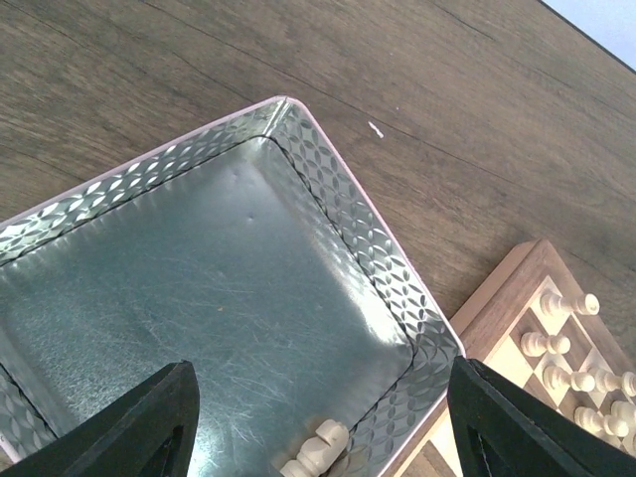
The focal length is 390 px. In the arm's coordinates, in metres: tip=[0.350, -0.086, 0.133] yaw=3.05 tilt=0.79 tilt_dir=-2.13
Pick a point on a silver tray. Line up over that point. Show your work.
Silver tray: pixel (233, 252)
Where the gripper would land: (230, 362)
Offset right in the picture ≈ -0.001 m
Offset up in the picture ≈ 0.058 m
Picture right, in the arm's axes = (cos(yaw), sin(yaw)) = (cos(3.05), sin(3.05)) = (-0.996, 0.091)
Picture up, in the arm's axes = (-sin(yaw), cos(yaw)) = (-0.091, -0.996)
Move = offset right × picture right + offset up × picture up = -0.001 × (-0.996, 0.091) + 0.058 × (-0.091, -0.996) = (-0.004, -0.058) m
Goal = tip + move = (0.350, -0.086) + (-0.004, -0.058) = (0.346, -0.144) m
Length of the move = √((-0.004)² + (-0.058)²) = 0.058 m
Lined up before the move (within 0.02 m)? 0.058 ≥ 0.02, so no
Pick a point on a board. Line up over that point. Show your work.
Board: pixel (502, 312)
Where the gripper would land: (230, 362)
Offset right in the picture ≈ 0.171 m
Offset up in the picture ≈ 0.027 m
Picture right, in the arm's axes = (cos(yaw), sin(yaw)) = (cos(3.05), sin(3.05)) = (-0.996, 0.091)
Picture up, in the arm's axes = (-sin(yaw), cos(yaw)) = (-0.091, -0.996)
Move = offset right × picture right + offset up × picture up = 0.171 × (-0.996, 0.091) + 0.027 × (-0.091, -0.996) = (-0.173, -0.011) m
Goal = tip + move = (0.350, -0.086) + (-0.173, -0.011) = (0.177, -0.097) m
Length of the move = √((-0.173)² + (-0.011)²) = 0.173 m
Lined up before the move (within 0.02 m)? 0.173 ≥ 0.02, so no
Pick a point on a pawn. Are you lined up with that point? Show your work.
Pawn: pixel (535, 343)
Where the gripper would land: (230, 362)
Offset right in the picture ≈ 0.187 m
Offset up in the picture ≈ 0.007 m
Picture right, in the arm's axes = (cos(yaw), sin(yaw)) = (cos(3.05), sin(3.05)) = (-0.996, 0.091)
Picture up, in the arm's axes = (-sin(yaw), cos(yaw)) = (-0.091, -0.996)
Move = offset right × picture right + offset up × picture up = 0.187 × (-0.996, 0.091) + 0.007 × (-0.091, -0.996) = (-0.187, 0.010) m
Goal = tip + move = (0.350, -0.086) + (-0.187, 0.010) = (0.163, -0.076) m
Length of the move = √((-0.187)² + 0.010²) = 0.187 m
Lined up (within 0.02 m)? 0.187 ≥ 0.02, so no
